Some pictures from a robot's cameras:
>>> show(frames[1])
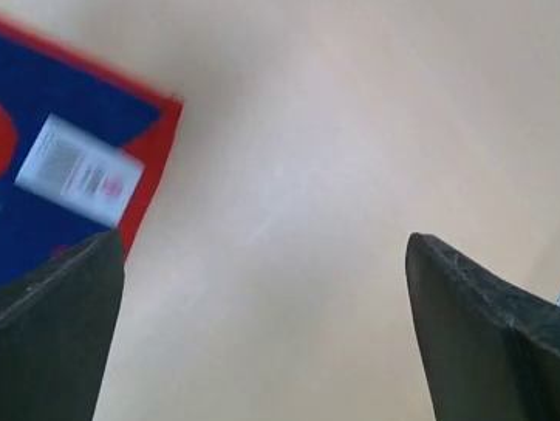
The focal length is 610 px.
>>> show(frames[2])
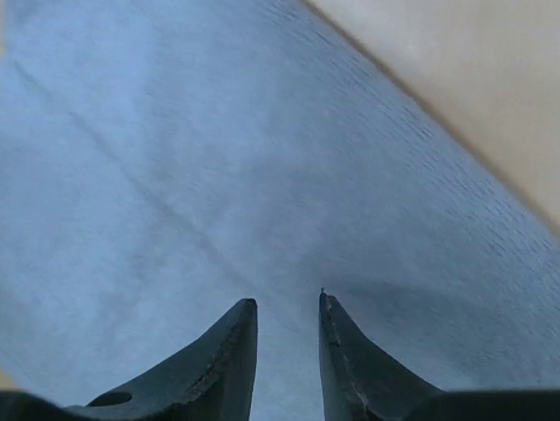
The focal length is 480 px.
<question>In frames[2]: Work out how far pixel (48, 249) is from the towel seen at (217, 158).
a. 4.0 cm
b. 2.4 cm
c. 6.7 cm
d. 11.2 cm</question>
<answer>d. 11.2 cm</answer>
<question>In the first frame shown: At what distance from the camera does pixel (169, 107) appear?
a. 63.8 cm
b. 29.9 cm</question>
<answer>b. 29.9 cm</answer>
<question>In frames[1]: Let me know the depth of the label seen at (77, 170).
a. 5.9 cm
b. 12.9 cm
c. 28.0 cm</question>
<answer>c. 28.0 cm</answer>
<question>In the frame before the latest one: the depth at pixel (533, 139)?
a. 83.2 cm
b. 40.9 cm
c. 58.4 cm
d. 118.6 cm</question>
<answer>b. 40.9 cm</answer>
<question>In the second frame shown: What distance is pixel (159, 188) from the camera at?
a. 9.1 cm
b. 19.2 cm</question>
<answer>b. 19.2 cm</answer>
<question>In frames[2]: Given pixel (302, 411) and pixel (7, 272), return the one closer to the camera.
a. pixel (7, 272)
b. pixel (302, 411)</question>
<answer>b. pixel (302, 411)</answer>
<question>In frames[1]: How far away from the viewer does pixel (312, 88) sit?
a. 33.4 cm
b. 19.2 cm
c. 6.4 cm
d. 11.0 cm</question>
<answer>a. 33.4 cm</answer>
